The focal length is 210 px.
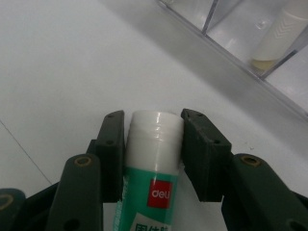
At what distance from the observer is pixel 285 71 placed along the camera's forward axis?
122mm

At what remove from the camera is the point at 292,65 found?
0.403 ft

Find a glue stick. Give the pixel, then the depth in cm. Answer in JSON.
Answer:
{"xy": [154, 159], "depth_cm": 7.9}

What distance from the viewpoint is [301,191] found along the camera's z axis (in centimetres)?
10.7

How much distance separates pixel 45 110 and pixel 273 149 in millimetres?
125

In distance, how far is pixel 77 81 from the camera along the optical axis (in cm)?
12.0

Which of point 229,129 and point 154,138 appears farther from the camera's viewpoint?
point 229,129

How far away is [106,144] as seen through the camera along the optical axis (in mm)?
70

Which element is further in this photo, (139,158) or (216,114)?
(216,114)

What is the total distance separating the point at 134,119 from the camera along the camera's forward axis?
0.087 m

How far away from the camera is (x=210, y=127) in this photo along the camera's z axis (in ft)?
0.268

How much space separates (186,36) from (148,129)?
0.073 m

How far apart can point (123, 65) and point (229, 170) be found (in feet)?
0.270

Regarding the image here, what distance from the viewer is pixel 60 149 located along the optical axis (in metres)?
0.111

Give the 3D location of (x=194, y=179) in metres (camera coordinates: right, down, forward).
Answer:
(0.015, 0.024, 0.080)

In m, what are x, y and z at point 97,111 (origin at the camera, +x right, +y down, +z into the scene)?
(-0.032, -0.002, 0.116)

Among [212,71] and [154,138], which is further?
[212,71]

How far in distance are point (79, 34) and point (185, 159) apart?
0.328ft
